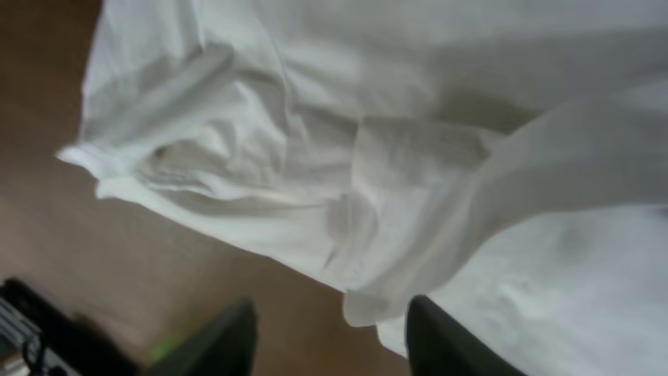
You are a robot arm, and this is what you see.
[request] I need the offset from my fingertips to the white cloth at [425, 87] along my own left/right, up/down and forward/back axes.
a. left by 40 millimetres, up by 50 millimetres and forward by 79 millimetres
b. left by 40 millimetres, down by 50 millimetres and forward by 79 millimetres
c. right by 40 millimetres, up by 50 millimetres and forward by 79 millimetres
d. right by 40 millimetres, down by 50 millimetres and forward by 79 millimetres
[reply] c
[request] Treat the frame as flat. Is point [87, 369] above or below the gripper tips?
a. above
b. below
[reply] b
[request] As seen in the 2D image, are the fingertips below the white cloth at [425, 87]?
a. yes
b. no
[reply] a
